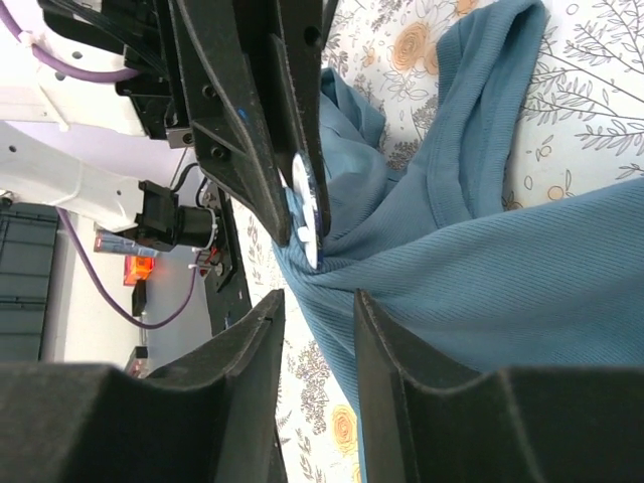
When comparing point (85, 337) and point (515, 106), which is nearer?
point (515, 106)

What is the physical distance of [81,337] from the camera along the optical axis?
222.4 centimetres

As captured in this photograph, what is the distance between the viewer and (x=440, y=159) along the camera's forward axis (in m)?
0.261

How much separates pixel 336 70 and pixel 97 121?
0.237 metres

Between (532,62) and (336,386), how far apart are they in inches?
11.23

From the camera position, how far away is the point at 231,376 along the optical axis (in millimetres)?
69

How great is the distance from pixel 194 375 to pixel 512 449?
0.178 feet

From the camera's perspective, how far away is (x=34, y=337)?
6.974 feet

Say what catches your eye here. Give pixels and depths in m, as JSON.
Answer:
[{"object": "brooch", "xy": [307, 215], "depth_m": 0.149}]

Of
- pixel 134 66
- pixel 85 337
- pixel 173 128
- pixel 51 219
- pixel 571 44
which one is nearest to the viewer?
pixel 173 128

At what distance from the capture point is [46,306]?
2223 mm

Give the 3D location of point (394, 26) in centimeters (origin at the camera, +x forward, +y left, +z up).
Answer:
(34.9, -6.5, 19.5)

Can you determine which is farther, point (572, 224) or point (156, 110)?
point (156, 110)

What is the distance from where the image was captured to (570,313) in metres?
0.173

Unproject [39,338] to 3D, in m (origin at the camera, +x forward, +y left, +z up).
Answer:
(2.135, 1.545, -0.506)

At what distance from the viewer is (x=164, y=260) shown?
2.941ft

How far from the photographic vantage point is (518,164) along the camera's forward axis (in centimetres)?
23.9

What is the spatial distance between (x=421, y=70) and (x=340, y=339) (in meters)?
0.244
